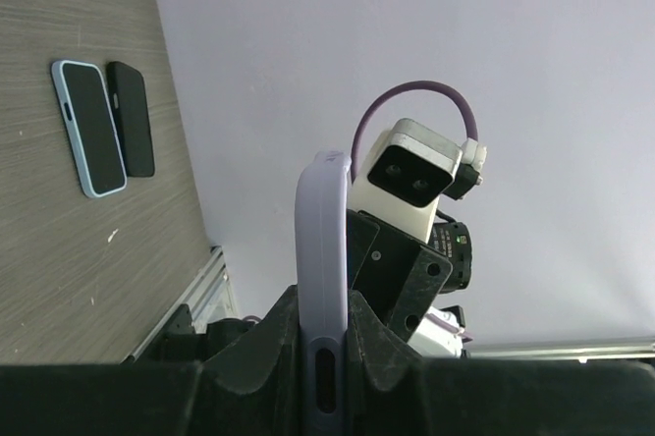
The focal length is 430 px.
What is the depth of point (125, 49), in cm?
59.5
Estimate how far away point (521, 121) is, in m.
0.758
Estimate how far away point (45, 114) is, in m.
0.437
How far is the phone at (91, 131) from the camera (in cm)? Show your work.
Physical span ≈ 15.3 cm
Edge pixels: (73, 61), (107, 194)
Span in pixels = sqrt((107 - 73)^2 + (194 - 61)^2) = 137 px
Depth = focal length * physical span / span in pixels = 430 * 15.3 / 137 = 48.0 cm
